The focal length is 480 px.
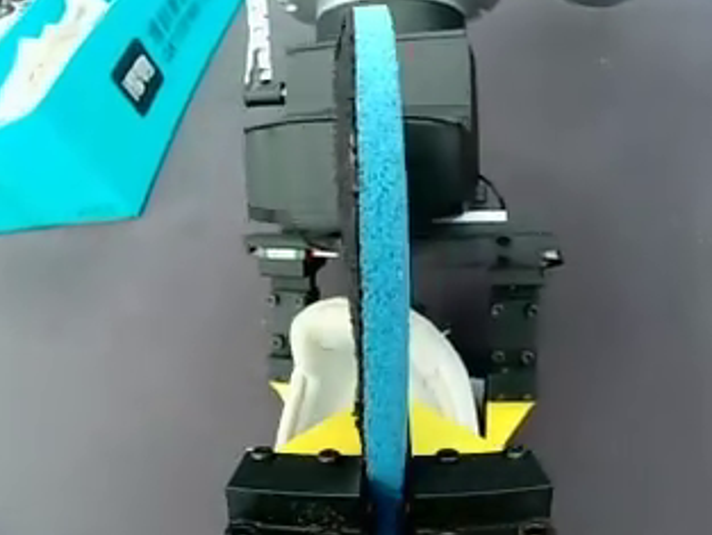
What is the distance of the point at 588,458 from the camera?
210 mm

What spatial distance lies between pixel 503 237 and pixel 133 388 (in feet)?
0.889

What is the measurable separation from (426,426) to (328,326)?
2.57 inches

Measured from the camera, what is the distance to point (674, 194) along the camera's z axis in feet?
0.843

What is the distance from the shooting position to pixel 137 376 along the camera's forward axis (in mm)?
312

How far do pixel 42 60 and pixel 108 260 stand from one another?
27.4 centimetres

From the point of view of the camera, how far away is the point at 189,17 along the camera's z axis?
43.7cm

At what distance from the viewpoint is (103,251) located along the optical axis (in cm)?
38.3

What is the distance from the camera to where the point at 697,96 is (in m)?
0.282

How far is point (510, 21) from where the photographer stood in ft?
1.231

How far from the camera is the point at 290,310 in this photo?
0.217 meters

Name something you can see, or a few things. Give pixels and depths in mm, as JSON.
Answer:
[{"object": "insole", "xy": [378, 253], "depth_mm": 76}]

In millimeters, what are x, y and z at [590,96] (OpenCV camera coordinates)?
(174, -125, 311)

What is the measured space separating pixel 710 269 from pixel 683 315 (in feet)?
0.120

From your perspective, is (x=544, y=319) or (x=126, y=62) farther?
(x=126, y=62)

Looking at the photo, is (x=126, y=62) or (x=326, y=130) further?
(x=126, y=62)

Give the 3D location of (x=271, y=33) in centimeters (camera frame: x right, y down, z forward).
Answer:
(-9.5, -25.1, 47.2)

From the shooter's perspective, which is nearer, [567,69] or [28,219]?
[567,69]
